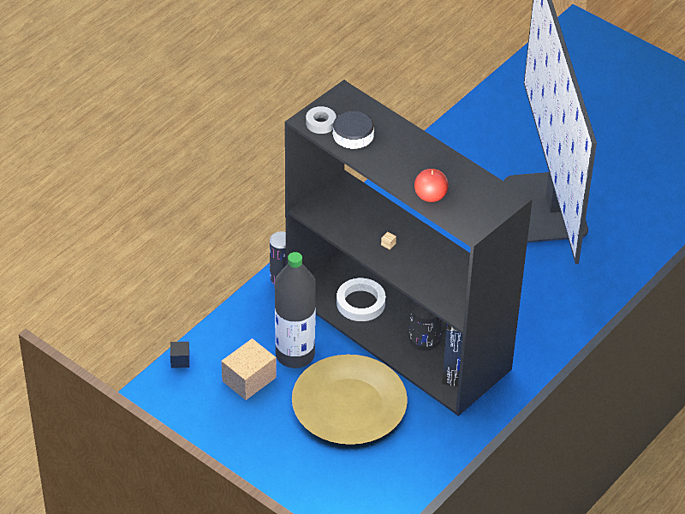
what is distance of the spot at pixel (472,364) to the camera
roughly 430 centimetres
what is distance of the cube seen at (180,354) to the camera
roughly 444 centimetres
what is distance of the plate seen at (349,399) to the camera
roughly 441 centimetres
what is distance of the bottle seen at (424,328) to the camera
roughly 445 centimetres
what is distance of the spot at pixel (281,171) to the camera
roughly 575 centimetres
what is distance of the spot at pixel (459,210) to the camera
roughly 407 centimetres
